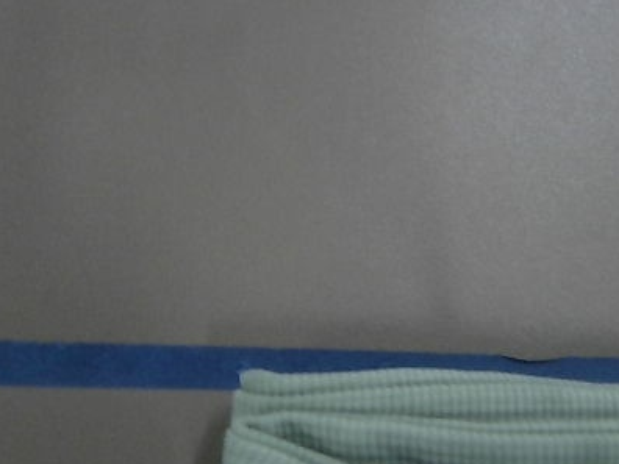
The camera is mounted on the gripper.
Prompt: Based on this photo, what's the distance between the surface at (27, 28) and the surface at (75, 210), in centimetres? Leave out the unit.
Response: 5.1

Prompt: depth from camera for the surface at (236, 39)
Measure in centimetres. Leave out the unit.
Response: 19.6

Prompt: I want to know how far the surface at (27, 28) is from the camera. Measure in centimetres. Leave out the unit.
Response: 19.3

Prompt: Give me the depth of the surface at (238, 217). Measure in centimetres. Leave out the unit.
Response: 18.4

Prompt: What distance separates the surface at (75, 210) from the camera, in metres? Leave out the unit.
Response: 0.182

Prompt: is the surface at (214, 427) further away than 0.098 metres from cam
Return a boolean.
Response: True

